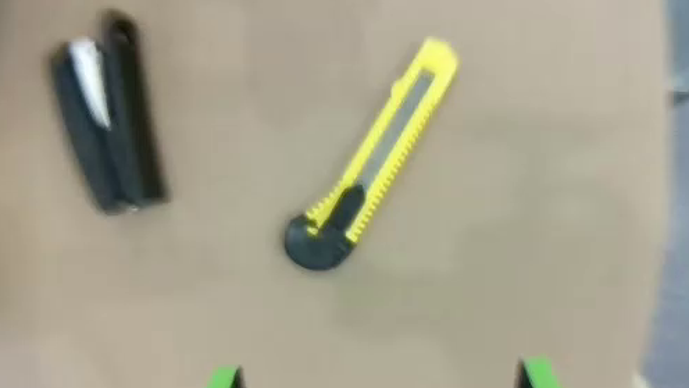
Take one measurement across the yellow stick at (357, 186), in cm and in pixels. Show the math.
True span ≈ 14.7 cm
Edge pixels: (299, 265), (456, 54)
Span in the image = sqrt((456 - 299)^2 + (265 - 54)^2) = 263 px
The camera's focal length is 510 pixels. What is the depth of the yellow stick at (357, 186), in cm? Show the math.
Depth = focal length * true span / span in the image = 510 * 14.7 / 263 = 28.5 cm
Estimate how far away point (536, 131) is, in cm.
27.9
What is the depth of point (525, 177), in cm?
28.2
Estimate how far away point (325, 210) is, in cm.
27.4
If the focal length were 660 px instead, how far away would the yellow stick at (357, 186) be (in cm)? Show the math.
Depth = focal length * true span / span in the image = 660 * 14.7 / 263 = 36.9 cm
